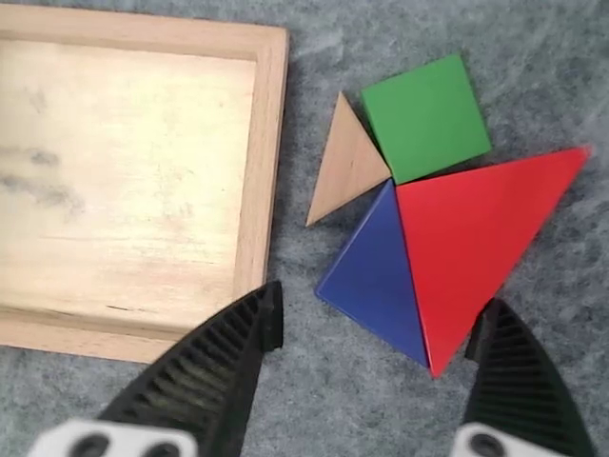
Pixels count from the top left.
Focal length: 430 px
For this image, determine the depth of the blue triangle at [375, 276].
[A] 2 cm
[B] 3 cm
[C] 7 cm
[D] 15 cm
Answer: [D]
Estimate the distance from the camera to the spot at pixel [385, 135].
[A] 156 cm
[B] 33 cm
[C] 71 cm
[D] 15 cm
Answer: [D]
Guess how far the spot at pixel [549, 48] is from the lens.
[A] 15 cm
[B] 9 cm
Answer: [A]
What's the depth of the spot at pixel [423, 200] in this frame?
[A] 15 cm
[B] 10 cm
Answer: [A]
